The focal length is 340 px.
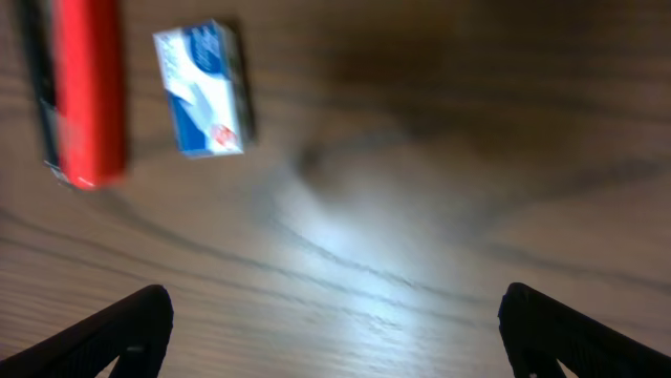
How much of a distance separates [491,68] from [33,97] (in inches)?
7.96

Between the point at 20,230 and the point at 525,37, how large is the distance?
281 mm

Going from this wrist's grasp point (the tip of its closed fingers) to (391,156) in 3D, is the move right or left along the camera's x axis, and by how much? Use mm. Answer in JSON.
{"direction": "right", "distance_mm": 26}

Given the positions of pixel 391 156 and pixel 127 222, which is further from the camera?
pixel 127 222

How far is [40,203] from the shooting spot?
19.3 centimetres

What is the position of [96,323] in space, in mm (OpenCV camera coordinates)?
(-51, 29, 73)

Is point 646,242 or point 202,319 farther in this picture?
point 202,319

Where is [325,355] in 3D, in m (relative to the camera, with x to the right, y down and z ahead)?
(-0.004, 0.088, 0.177)

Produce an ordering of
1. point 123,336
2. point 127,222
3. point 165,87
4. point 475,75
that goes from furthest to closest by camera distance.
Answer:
point 127,222 > point 165,87 > point 475,75 > point 123,336

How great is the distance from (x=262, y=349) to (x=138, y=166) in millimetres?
117

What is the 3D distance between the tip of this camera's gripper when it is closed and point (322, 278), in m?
0.074

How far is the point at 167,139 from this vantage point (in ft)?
0.550

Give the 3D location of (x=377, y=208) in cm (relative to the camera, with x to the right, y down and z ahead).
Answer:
(2.1, 0.9, 15.4)

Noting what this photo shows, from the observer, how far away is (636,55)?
0.403 feet

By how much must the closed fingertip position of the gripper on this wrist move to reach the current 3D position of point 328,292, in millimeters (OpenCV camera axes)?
(-2, 17, 74)

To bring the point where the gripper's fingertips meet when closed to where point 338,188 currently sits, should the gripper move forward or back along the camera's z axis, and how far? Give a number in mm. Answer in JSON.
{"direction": "forward", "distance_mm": 61}

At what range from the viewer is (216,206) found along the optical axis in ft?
0.559

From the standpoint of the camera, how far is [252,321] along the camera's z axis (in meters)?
0.181

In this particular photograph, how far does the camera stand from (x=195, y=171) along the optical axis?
16.8 centimetres

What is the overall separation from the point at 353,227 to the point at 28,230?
7.62 inches

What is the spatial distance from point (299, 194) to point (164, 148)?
7.3 centimetres

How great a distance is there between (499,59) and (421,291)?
105mm

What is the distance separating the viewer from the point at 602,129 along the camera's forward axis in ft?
0.427

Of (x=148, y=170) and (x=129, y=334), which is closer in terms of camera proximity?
(x=129, y=334)

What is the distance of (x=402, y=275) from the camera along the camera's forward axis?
159 millimetres

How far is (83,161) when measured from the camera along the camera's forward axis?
15.4 centimetres

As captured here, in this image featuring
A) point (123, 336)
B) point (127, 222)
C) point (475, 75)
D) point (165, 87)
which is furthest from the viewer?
point (127, 222)
